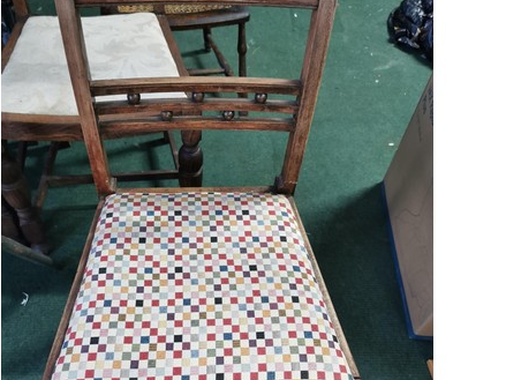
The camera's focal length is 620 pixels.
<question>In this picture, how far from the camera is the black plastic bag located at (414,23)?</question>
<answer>The camera is 207.6 centimetres from the black plastic bag located at (414,23).</answer>
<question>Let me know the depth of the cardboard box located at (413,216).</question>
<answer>It's roughly 138.9 centimetres from the lens.</answer>
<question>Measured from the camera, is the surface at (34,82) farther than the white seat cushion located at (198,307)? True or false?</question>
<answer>true</answer>
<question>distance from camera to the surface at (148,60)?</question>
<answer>Somewhere near 123.8 centimetres.</answer>
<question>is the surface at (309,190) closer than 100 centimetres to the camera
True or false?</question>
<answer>false</answer>
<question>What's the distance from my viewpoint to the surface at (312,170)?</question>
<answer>167.4 centimetres or so.</answer>
